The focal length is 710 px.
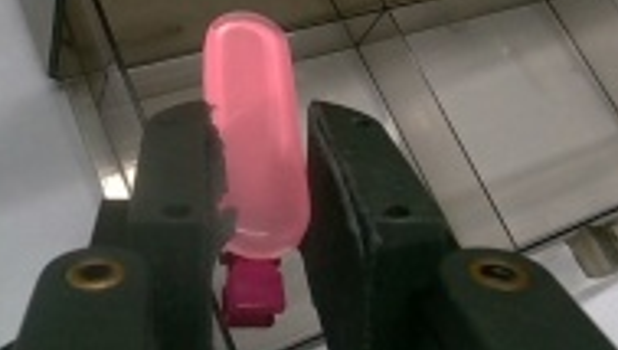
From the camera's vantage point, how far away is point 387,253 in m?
0.075

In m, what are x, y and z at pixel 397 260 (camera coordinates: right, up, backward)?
(0.009, -0.008, -0.076)

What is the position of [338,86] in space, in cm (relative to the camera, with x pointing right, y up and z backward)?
(0.7, 2.4, -19.0)

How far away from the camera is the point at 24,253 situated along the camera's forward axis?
0.143m

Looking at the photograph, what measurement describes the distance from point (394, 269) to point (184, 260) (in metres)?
0.021

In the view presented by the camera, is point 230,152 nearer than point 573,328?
No

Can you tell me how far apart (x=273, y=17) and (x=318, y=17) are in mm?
13

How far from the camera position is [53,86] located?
0.525 ft

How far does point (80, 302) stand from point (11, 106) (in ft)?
0.345

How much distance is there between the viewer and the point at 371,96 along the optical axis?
0.632 feet

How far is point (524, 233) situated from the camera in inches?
7.60

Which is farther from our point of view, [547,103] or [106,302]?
[547,103]

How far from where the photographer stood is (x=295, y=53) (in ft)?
0.612

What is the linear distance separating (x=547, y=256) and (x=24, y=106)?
5.29 inches

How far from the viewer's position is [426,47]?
0.679 ft

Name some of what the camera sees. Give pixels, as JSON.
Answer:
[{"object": "darker pink cap", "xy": [253, 289]}]

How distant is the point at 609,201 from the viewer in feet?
0.683

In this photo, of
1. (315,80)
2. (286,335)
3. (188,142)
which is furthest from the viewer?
(315,80)
